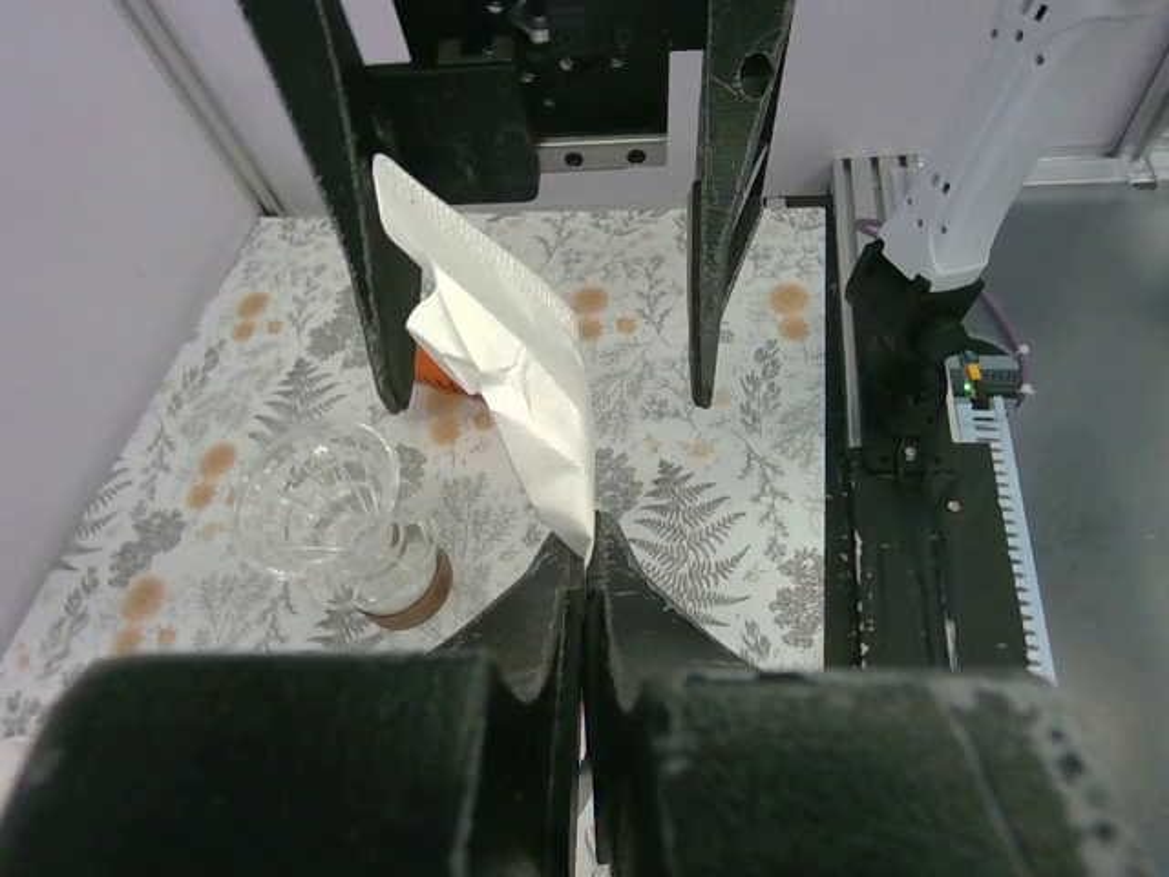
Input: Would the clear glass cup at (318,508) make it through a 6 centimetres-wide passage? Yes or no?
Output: no
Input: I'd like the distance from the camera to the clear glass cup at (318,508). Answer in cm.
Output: 43.5
